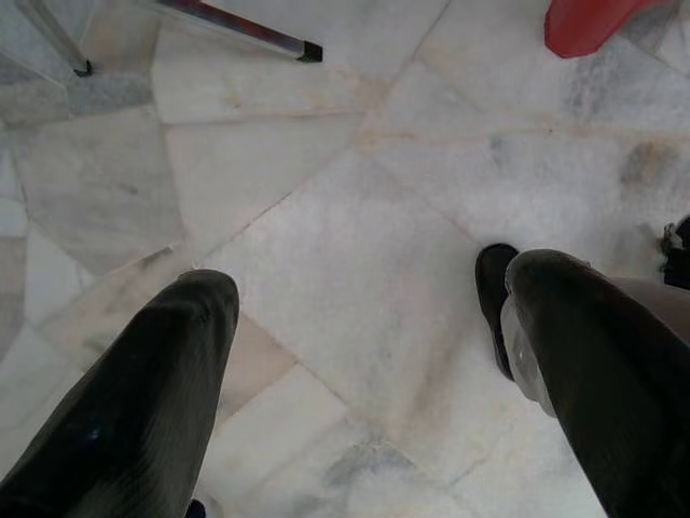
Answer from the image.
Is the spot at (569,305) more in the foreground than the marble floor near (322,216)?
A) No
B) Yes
B

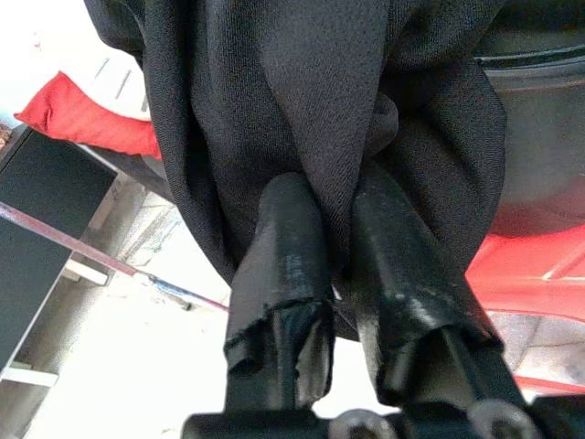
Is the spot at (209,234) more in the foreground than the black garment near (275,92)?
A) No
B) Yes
A

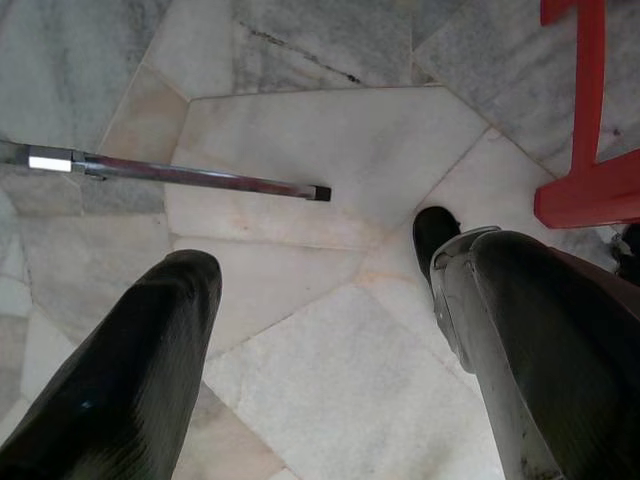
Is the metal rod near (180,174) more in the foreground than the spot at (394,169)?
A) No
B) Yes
B

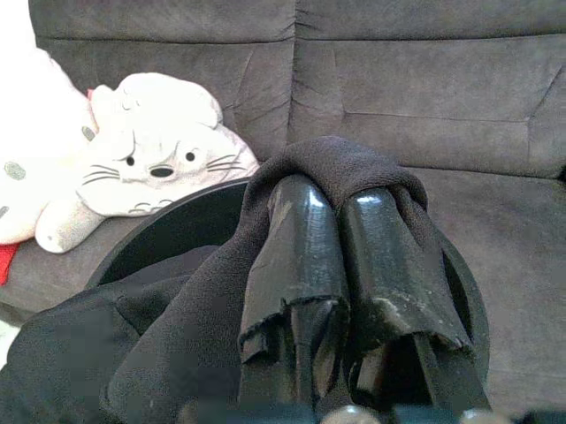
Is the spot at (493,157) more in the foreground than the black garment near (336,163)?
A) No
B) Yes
A

